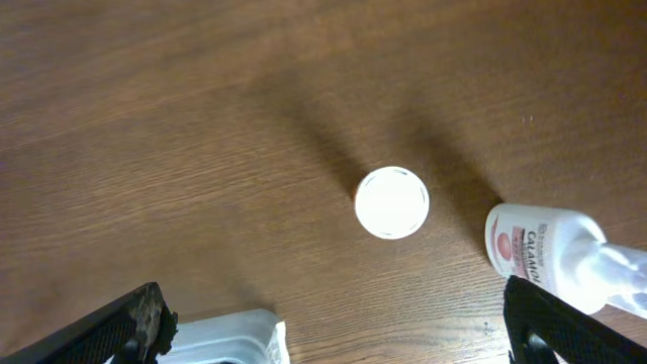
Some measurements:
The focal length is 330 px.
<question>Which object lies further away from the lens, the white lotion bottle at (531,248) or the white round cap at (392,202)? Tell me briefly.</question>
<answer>Farther: the white lotion bottle</answer>
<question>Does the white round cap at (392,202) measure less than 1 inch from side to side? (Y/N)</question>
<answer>N.</answer>
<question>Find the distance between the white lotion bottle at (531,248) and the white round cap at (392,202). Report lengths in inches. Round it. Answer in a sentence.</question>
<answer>It comes to 5 inches.</answer>
